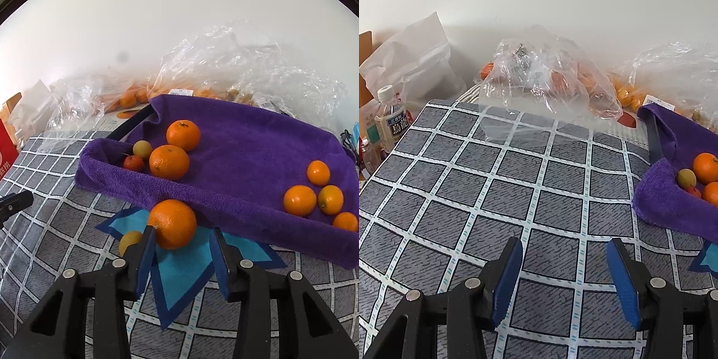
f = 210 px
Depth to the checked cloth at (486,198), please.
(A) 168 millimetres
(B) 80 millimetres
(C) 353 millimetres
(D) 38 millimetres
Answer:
(A)
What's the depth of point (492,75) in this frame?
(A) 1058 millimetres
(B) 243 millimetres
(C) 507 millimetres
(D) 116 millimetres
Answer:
(B)
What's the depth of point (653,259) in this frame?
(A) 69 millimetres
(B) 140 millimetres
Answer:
(B)
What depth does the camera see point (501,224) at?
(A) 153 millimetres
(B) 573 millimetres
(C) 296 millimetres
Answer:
(A)
